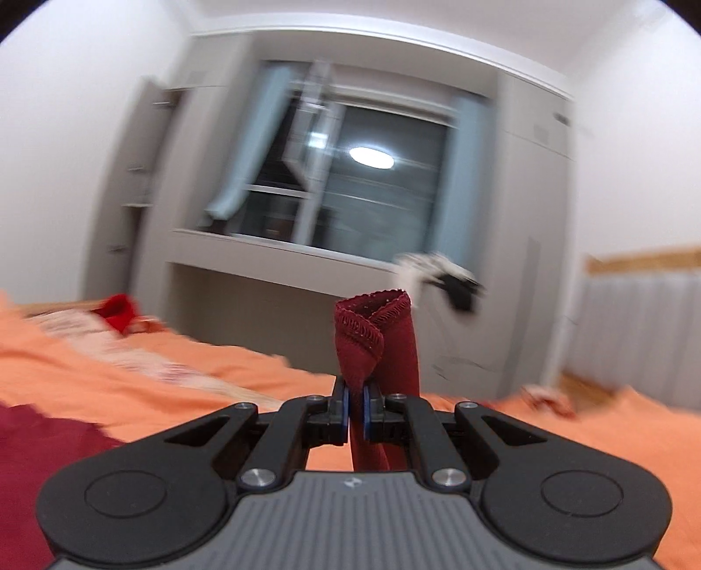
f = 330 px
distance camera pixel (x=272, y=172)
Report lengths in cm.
231.6 centimeters

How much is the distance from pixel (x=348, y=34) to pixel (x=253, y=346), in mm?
2264 millimeters

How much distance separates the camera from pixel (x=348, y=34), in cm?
162.9 centimeters

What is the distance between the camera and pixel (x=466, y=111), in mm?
2054 millimeters

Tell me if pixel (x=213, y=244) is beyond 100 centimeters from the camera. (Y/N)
Y

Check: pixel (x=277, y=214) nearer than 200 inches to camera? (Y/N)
Y

